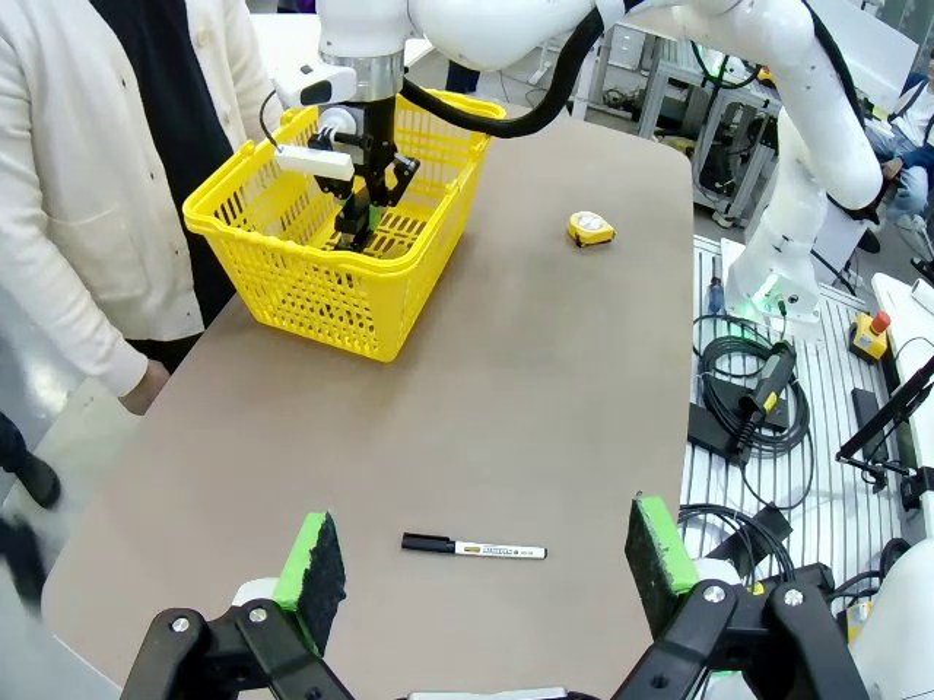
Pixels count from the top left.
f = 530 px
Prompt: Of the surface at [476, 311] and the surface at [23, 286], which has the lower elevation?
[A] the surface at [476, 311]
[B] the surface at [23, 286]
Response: A

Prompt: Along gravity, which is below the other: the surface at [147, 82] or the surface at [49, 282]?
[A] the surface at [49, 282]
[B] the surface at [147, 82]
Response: A

